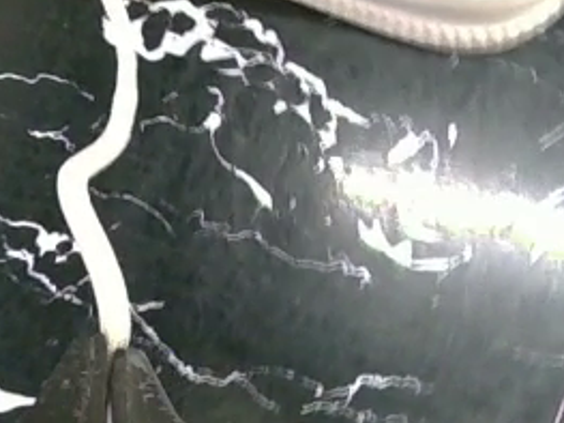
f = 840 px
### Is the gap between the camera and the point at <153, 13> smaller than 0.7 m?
Yes

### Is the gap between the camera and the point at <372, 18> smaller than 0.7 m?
Yes

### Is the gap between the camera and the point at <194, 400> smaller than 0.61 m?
Yes

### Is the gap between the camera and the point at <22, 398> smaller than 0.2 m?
No

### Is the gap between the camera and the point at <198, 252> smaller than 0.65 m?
Yes

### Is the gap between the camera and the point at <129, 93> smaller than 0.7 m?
Yes

